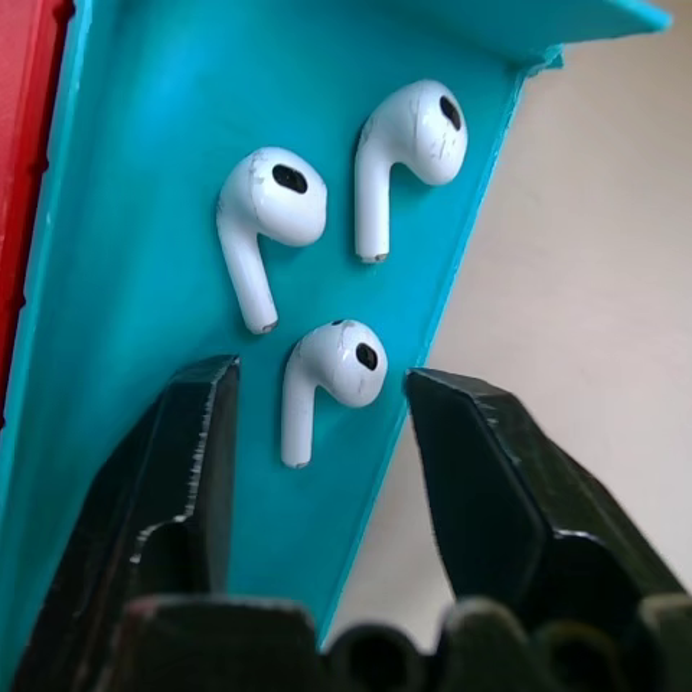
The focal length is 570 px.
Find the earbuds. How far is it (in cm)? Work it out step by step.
Location: (335, 368)
Edges: (281, 422), (375, 334)
Span in pixels = √((375 - 281)² + (422 - 334)²) = 129 px
Physical span ≈ 2.4 cm
Distance = focal length × physical span / span in pixels = 570 × 2.4 / 129 = 10.6 cm
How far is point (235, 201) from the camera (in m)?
0.088
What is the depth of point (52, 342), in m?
0.089
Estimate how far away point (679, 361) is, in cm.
13.6
